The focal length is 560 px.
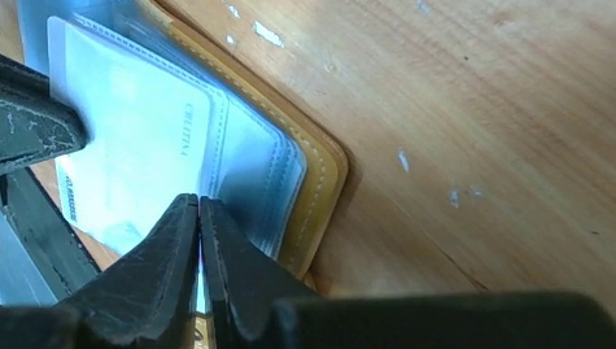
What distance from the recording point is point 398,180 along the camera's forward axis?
110 mm

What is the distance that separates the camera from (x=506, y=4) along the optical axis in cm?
8.1

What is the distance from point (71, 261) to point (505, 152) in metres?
0.295

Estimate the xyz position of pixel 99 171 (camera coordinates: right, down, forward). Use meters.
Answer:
(-0.065, -0.001, 0.167)

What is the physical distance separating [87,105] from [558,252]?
12.1cm

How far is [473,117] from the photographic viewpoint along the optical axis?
9.2 cm

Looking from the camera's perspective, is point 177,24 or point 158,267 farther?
point 177,24

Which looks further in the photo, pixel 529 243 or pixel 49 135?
pixel 49 135

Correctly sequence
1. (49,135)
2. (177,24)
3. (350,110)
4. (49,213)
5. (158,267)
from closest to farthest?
1. (158,267)
2. (350,110)
3. (177,24)
4. (49,135)
5. (49,213)

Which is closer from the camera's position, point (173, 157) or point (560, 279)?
point (560, 279)

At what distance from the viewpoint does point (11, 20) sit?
22.5cm

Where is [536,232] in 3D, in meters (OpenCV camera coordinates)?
(0.035, 0.009, 0.095)

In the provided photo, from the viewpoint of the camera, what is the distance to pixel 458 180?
100 millimetres

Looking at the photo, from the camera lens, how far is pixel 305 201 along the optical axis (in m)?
0.125

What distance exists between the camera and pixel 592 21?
7.5cm

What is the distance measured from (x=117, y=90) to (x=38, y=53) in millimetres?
65

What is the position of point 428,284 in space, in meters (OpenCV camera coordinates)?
(0.023, 0.022, 0.117)

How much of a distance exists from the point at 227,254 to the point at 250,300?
21mm

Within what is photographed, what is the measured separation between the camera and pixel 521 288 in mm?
102

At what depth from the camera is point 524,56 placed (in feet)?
0.270

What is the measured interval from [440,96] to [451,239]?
0.028 m

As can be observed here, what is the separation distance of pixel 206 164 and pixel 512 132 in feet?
0.247

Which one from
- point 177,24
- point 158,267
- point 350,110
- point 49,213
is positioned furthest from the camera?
point 49,213
